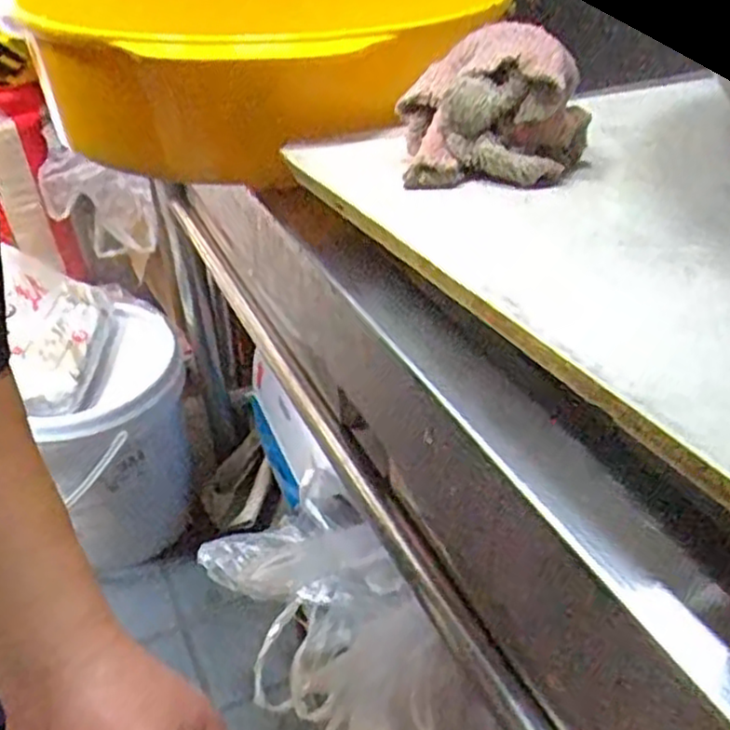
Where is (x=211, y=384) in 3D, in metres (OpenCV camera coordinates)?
(-0.250, 0.031, 1.191)

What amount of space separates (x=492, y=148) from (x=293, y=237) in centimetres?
10.2

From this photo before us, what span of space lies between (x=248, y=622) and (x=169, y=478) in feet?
0.819

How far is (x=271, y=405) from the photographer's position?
1077 mm

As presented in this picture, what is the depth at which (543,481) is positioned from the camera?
0.663ft

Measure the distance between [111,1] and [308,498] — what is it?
54.6 cm

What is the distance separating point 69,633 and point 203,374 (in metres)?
0.850

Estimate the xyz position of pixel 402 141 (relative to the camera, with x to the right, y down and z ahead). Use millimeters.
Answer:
(16, -94, 306)

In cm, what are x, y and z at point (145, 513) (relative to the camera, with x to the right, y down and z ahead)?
(-33.1, 22.4, 110.4)

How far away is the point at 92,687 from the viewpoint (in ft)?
1.129

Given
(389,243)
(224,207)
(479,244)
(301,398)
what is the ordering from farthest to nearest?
1. (301,398)
2. (224,207)
3. (479,244)
4. (389,243)

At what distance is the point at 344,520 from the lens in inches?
34.02

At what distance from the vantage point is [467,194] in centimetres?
29.5

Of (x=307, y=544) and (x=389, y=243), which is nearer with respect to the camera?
(x=389, y=243)

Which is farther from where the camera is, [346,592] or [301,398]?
[346,592]

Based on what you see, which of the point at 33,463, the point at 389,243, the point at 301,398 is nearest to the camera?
the point at 389,243

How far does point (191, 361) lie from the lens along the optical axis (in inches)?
46.21

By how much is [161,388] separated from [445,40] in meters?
0.866

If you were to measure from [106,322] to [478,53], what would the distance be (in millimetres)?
918

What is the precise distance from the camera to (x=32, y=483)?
1.225 ft

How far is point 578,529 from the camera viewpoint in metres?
0.189

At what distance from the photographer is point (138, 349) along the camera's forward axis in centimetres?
110.4
